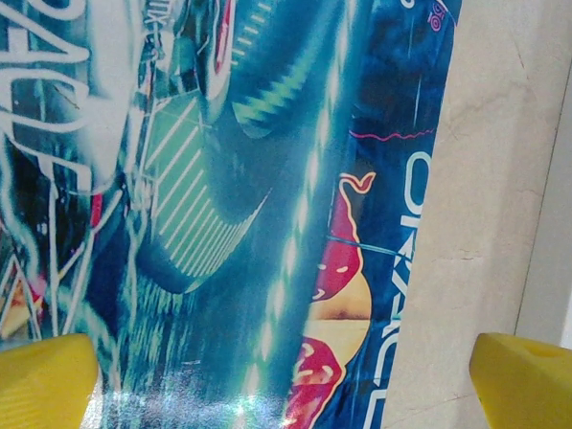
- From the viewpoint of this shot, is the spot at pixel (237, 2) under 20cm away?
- Yes.
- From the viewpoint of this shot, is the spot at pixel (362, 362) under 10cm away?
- No.
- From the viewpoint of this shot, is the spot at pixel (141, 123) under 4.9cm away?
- No.
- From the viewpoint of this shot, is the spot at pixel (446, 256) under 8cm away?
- No.
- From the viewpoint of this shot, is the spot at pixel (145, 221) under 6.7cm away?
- No.
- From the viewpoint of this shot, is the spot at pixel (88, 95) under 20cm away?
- Yes.
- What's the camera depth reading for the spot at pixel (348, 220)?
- 16.1cm.
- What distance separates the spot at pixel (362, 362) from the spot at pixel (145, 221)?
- 11.6cm.
